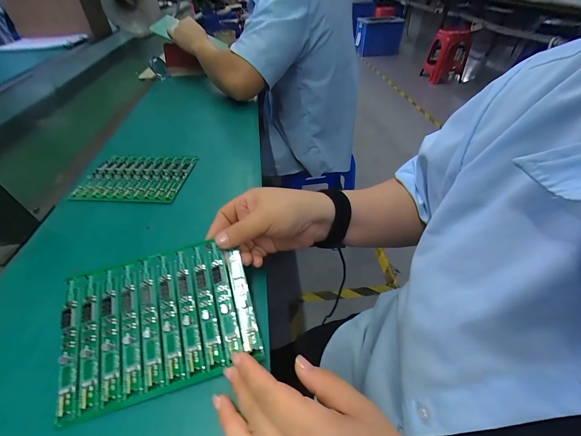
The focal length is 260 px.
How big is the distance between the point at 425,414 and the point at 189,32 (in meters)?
0.89

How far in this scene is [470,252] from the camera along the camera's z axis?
195mm

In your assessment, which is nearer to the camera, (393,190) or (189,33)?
(393,190)

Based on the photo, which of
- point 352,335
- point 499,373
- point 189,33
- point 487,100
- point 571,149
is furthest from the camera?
point 189,33

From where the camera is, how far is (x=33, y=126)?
4.936ft

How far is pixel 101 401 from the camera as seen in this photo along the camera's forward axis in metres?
0.20

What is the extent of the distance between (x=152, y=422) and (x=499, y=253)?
0.28 meters

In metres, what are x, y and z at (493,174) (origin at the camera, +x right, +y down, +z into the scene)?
(0.152, -0.032, 0.193)

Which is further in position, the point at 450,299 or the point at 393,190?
the point at 393,190

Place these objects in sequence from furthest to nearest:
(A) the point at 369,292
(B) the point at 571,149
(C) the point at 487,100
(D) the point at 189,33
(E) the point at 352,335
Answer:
(A) the point at 369,292, (D) the point at 189,33, (E) the point at 352,335, (C) the point at 487,100, (B) the point at 571,149

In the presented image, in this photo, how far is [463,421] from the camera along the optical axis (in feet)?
0.55

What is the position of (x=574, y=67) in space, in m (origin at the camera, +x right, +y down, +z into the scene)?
(0.177, -0.094, 0.161)

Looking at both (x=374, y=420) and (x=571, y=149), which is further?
(x=374, y=420)

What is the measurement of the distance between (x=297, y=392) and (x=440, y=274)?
0.14 m

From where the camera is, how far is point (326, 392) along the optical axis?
182 mm

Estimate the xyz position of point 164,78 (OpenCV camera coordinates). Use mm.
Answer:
(-395, -434, 805)

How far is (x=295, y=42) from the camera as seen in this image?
0.65 metres

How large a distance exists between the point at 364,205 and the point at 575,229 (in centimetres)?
17.5

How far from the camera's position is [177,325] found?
23.0 cm

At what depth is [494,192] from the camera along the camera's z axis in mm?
191

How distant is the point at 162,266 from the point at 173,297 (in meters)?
0.03

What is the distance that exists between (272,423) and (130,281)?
17.8 cm

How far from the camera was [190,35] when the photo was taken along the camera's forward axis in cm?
69.0
